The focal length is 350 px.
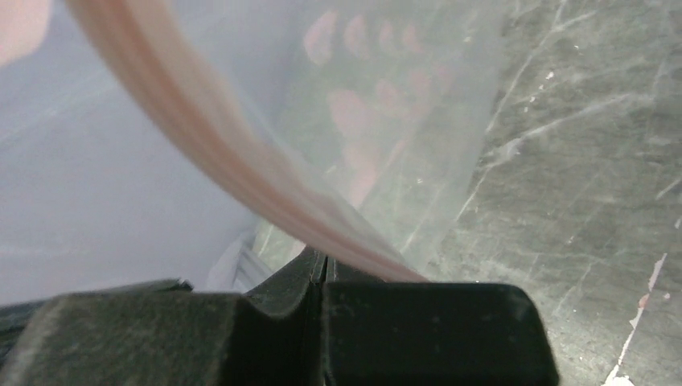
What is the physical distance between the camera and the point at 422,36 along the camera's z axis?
36.6 centimetres

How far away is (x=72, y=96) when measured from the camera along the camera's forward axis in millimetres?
468

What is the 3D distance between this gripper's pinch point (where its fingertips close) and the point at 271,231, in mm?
440

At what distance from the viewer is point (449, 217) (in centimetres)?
32.3

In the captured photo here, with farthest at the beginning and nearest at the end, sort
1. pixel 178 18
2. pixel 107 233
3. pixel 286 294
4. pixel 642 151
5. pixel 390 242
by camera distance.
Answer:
pixel 107 233, pixel 178 18, pixel 390 242, pixel 642 151, pixel 286 294

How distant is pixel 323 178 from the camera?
1.551 ft

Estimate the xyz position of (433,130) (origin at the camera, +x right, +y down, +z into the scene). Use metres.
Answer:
(0.085, -0.060, 0.346)

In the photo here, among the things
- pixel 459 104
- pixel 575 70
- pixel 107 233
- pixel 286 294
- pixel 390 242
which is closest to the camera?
pixel 286 294

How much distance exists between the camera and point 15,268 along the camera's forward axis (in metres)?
0.489

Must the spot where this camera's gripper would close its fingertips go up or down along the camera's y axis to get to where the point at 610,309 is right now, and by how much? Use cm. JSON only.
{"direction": "down", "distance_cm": 5.9}

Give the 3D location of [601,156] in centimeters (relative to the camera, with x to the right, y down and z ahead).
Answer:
(17.6, -2.4, 23.8)

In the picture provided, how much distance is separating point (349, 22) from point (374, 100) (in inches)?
5.09

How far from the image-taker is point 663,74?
0.218 metres

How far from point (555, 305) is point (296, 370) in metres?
0.255

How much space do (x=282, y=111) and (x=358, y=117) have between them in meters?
0.189

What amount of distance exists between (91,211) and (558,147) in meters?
0.602

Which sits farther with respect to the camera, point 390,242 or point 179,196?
point 179,196

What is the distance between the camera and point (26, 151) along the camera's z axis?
0.458 metres

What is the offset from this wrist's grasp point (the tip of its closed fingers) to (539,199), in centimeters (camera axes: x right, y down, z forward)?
(15.3, -1.3, 11.7)

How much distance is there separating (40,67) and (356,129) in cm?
41.2

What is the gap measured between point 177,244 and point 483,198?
0.515m

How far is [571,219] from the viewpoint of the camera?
0.249m

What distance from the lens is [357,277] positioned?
8.7 centimetres

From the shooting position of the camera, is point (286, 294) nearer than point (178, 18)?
Yes

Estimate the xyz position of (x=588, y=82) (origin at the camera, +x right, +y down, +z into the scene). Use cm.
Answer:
(17.3, -7.8, 24.8)

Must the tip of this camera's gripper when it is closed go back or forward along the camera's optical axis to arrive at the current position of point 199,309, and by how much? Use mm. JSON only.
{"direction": "back", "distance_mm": 116}

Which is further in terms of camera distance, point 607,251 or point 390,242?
point 390,242
